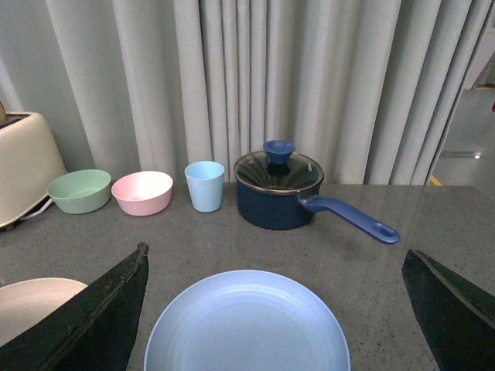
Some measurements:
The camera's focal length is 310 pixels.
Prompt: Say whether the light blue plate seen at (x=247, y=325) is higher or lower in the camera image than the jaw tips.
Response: The light blue plate seen at (x=247, y=325) is lower in the camera image.

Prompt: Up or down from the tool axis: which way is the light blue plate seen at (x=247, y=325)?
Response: You'd move down.

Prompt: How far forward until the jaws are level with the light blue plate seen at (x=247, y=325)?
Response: The light blue plate seen at (x=247, y=325): 17.2 centimeters.

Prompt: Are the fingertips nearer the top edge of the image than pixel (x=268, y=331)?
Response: Yes.

